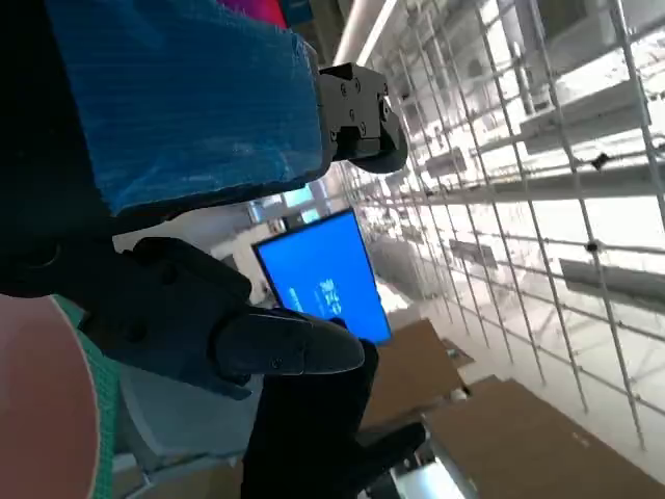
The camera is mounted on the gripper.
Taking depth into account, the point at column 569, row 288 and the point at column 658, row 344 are 81 centimetres apart.
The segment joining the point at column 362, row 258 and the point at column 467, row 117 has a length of 321 centimetres.
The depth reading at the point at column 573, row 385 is 373 centimetres.
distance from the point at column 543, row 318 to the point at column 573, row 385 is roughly 65 centimetres
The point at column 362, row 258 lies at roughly 145 centimetres from the camera.
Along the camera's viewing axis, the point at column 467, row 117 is 407 centimetres out.
